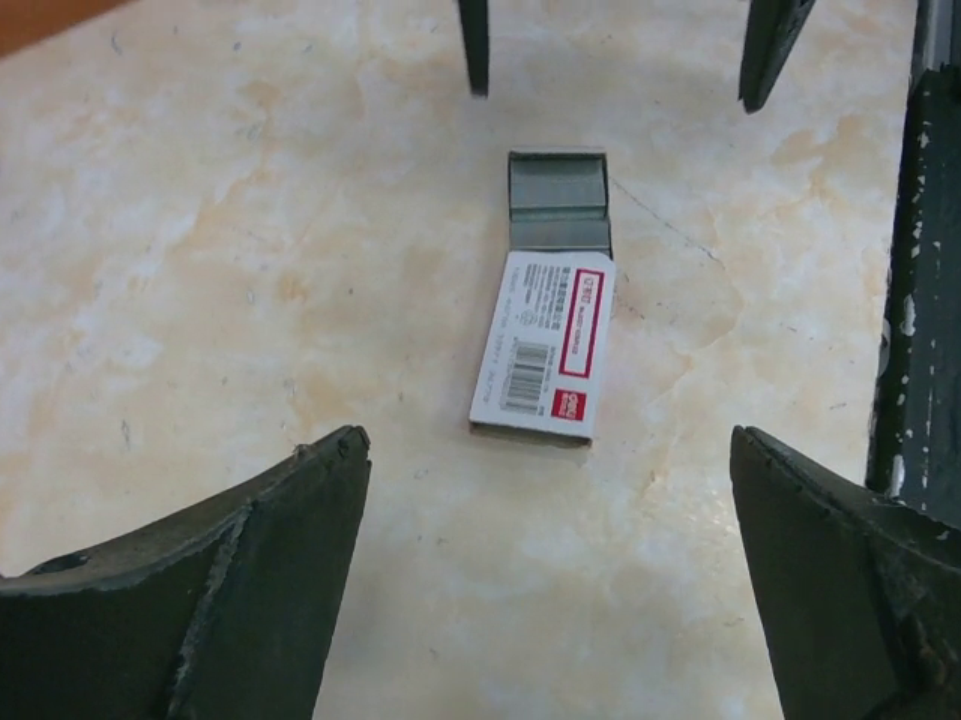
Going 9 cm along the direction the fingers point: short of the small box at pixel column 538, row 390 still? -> nope
